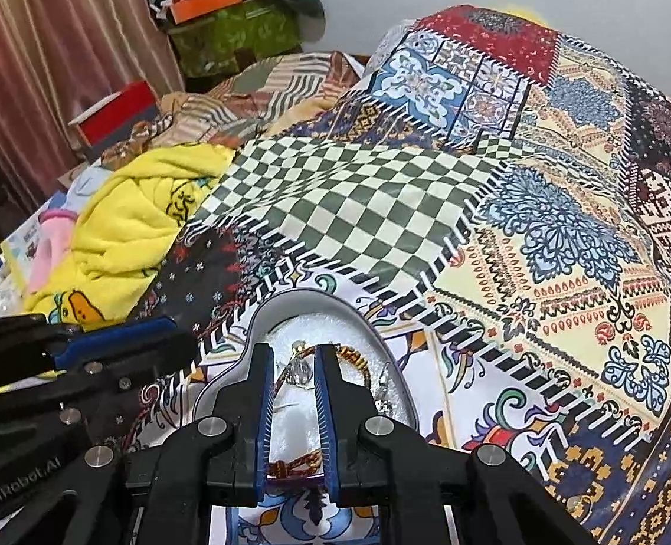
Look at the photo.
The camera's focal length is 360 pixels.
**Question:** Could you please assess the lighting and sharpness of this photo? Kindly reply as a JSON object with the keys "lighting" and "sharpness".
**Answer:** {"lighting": "bright enough to see the scene clearly, with a darker area at the upper left", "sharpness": "generally clear, with some softness in fine details"}

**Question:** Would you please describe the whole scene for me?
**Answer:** A black two-jawed gripper reaches over an open container with a white lining that holds some jewelry-like pieces. Beneath it is a colorful fabric printed with checks, florals and other patterns. A bright yellow cloth, other fabrics and a reddish curtain can be seen toward the left.

**Question:** What is the distance between the surface at (368, 288) and the patchwork bedspread at pixel (559, 243), measured point to point in cm? Answer in a sentence.
**Answer:** They're about 13.0 cm apart.

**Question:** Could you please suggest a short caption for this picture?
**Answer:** Robot gripper above a jewelry container

